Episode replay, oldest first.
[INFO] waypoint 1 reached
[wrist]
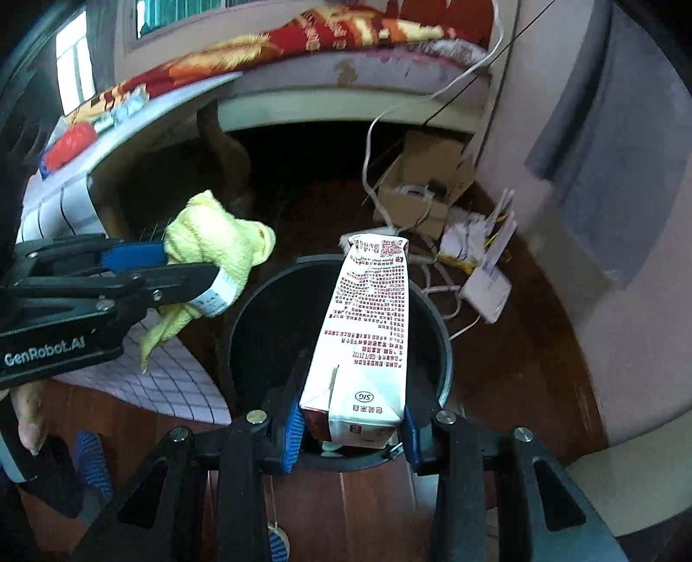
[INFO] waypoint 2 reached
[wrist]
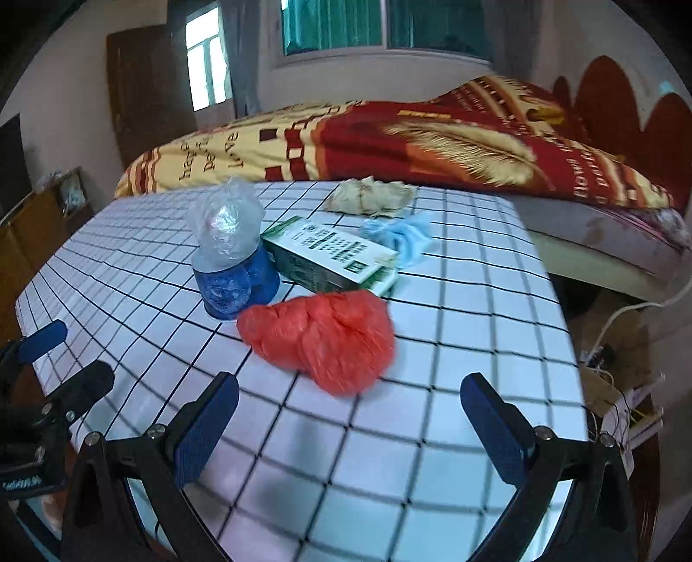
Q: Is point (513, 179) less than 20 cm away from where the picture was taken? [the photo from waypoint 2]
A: No.
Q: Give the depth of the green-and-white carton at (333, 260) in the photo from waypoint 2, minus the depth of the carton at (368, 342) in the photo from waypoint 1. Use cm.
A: 10.9 cm.
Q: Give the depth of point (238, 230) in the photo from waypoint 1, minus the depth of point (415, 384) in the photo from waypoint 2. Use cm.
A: -3.6 cm.
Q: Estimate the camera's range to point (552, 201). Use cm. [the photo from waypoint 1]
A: Roughly 49.0 cm.
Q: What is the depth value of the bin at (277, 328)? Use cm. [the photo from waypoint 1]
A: Roughly 36.2 cm.
